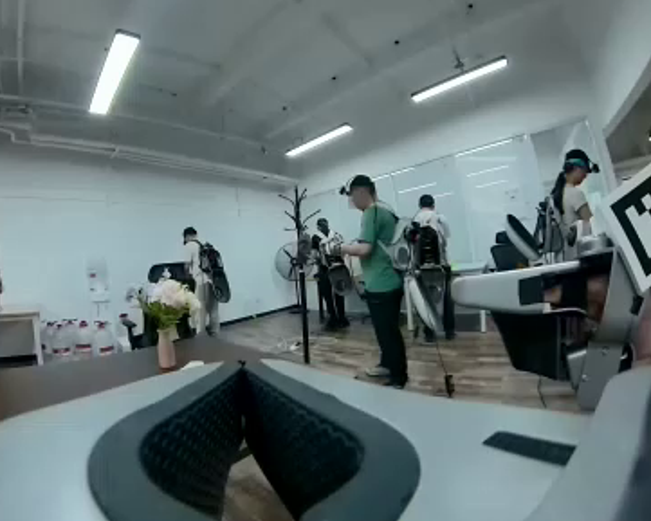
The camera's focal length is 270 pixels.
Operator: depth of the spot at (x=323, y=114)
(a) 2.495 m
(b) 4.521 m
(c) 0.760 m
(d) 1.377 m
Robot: b
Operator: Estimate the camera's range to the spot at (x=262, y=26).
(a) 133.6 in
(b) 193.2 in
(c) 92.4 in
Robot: c
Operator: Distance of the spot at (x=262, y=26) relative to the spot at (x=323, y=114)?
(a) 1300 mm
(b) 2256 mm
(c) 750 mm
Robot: b
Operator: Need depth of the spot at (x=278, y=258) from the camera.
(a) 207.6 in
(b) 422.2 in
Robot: a
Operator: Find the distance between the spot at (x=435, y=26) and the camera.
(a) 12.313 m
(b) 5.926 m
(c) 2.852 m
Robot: c
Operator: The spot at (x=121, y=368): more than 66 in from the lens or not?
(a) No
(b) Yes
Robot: a
